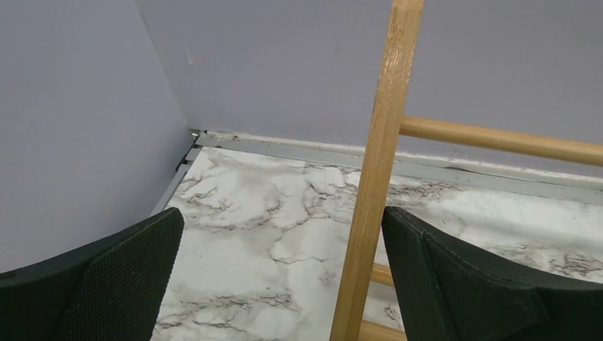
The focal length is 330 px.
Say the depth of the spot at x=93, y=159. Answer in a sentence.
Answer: Along the camera's viewing axis, the spot at x=93, y=159 is 317 millimetres out.
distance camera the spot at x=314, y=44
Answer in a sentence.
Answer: The spot at x=314, y=44 lies at roughly 333 millimetres from the camera.
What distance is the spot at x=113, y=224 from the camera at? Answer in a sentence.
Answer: The camera is separated from the spot at x=113, y=224 by 350 millimetres.
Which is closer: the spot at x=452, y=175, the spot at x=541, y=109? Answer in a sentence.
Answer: Comparing the spot at x=452, y=175 and the spot at x=541, y=109, the smaller distance from the camera belongs to the spot at x=541, y=109.
